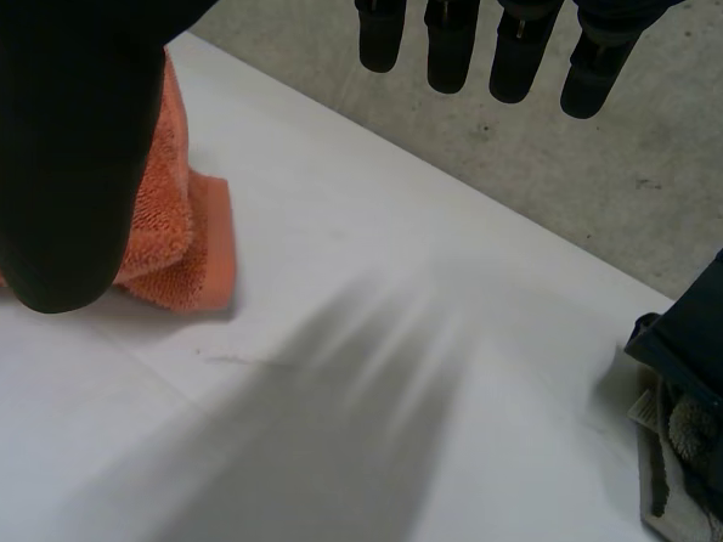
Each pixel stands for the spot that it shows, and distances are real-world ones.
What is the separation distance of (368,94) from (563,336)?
0.454 m

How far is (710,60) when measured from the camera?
513mm

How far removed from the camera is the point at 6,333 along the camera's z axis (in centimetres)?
19.1

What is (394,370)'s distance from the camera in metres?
0.265

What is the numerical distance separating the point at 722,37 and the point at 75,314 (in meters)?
0.647

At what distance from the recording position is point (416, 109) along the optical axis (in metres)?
0.662

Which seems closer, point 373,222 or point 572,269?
point 373,222

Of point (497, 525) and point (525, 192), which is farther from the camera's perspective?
point (525, 192)

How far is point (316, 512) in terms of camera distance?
180 mm

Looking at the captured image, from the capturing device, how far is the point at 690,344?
24.5 centimetres

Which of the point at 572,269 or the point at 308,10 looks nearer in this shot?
the point at 572,269

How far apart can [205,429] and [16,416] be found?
6.5 centimetres

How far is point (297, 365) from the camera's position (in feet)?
0.786

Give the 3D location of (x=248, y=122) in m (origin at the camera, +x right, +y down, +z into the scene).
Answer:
(-0.119, -0.157, 0.502)

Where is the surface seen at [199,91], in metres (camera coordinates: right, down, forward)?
(-0.179, -0.199, 0.525)

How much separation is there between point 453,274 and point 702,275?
18.2cm

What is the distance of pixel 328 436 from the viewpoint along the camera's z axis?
211 millimetres

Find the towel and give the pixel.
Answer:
(187, 238)
